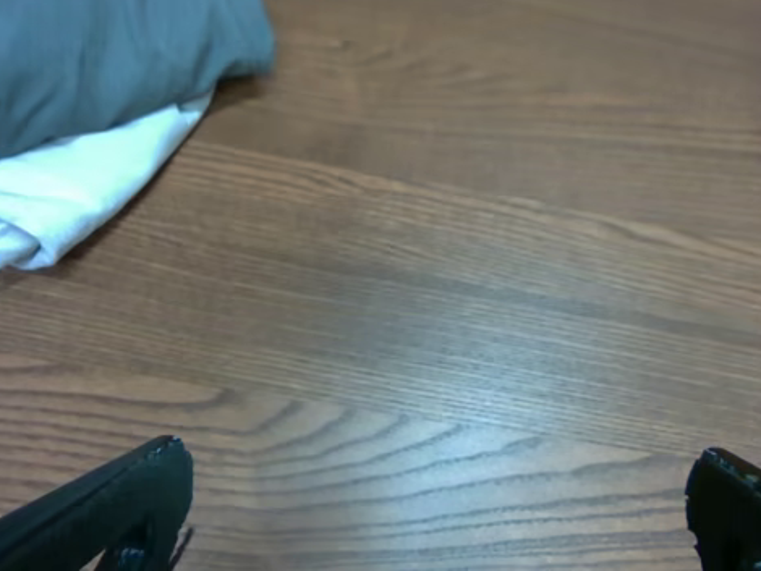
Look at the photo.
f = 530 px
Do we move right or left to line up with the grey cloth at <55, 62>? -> left
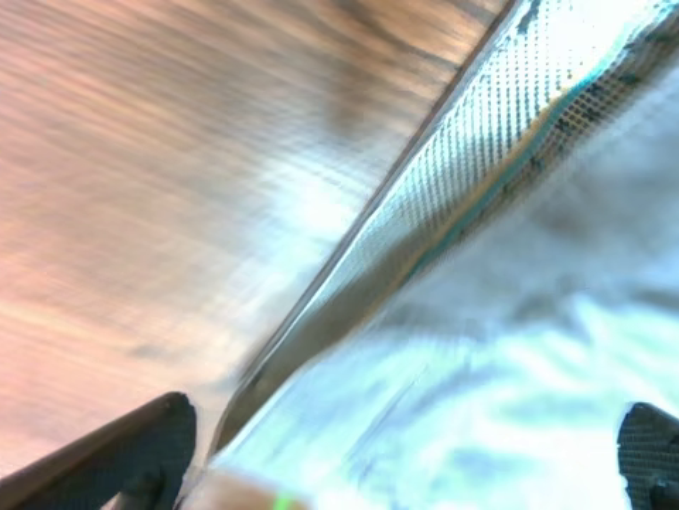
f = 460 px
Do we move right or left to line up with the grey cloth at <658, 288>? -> right
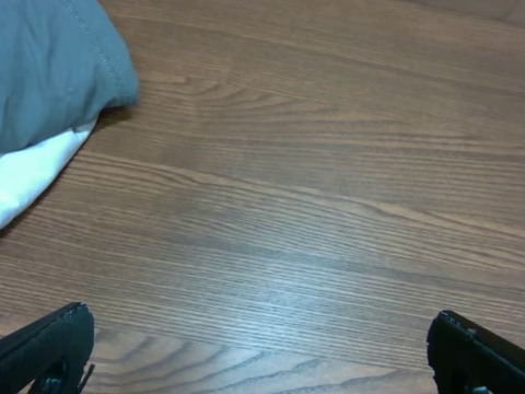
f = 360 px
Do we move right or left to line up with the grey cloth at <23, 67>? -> left
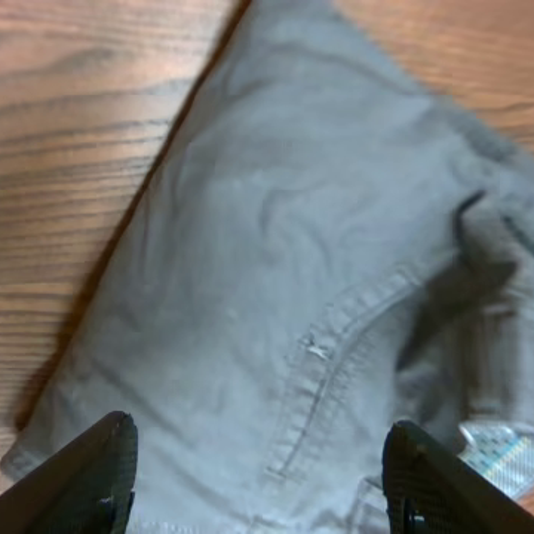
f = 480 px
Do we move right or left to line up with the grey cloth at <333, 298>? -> right
